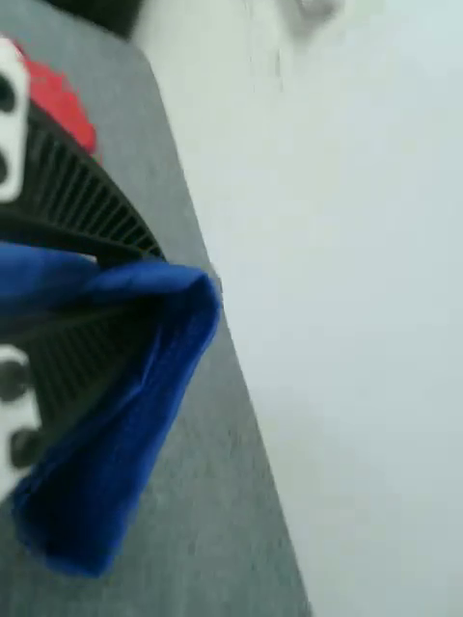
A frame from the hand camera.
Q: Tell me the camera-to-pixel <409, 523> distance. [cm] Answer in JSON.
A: {"result_cm": 41.5}
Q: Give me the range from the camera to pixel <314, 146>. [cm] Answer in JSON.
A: {"result_cm": 44.6}
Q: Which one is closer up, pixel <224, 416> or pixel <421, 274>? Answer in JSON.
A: {"result": "pixel <421, 274>"}
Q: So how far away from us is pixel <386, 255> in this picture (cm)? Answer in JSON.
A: {"result_cm": 40.8}
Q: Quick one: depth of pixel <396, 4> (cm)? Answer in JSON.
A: {"result_cm": 38.6}
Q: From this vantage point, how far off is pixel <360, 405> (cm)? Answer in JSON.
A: {"result_cm": 43.7}
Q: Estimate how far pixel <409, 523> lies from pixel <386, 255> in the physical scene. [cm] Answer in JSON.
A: {"result_cm": 25.5}
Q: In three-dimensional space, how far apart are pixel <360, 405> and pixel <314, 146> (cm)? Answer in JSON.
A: {"result_cm": 26.7}
